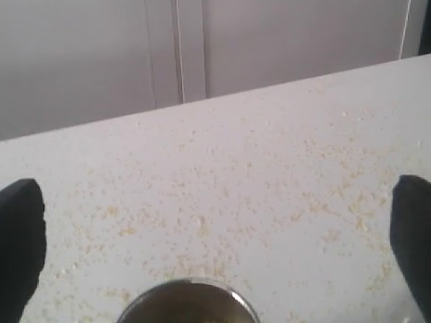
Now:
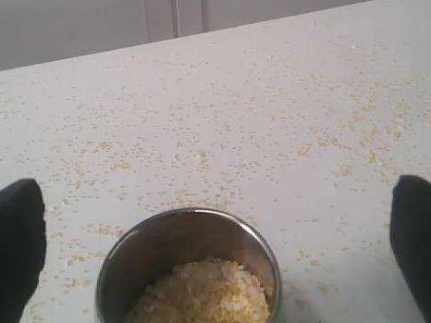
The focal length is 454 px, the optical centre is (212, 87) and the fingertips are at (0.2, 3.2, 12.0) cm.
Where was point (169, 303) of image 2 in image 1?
out of view
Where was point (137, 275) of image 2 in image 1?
out of view
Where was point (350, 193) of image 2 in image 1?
[337, 258]
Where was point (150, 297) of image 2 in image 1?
out of view
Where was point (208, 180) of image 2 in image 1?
[207, 244]
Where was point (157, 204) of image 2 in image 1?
[160, 269]
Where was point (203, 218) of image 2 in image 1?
[199, 289]
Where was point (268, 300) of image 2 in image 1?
out of view
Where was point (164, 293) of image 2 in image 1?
out of view
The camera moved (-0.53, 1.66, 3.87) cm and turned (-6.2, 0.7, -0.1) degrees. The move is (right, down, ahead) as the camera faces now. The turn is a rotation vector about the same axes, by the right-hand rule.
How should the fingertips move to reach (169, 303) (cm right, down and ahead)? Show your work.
In image 1: out of view, so can't triangulate
Estimated depth ≈ 19.0 cm
Right of the camera = (x - centre x) × depth / focal length = (169 - 212) × 19.0 / 454 = -1.8 cm
Down from the camera = (y - centre y) × depth / focal length = (303 - 87) × 19.0 / 454 = 9.0 cm
Offset = (right, down, depth) - fingertips = (-1.8, 9.0, 19.0) - (0.2, 3.2, 12.0) = (-2.0, 5.8, 7.0) cm
Is that point where the fingertips would close? no
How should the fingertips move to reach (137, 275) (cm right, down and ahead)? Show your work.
In image 1: out of view, so can't triangulate
Estimated depth ≈ 19.2 cm
Right of the camera ≈ -3.1 cm
Down from the camera ≈ 7.8 cm
Offset = (right, down, depth) - fingertips = (-3.1, 7.8, 19.2) - (0.2, 3.2, 12.0) = (-3.3, 4.6, 7.2) cm
Is that point where the fingertips would close? no
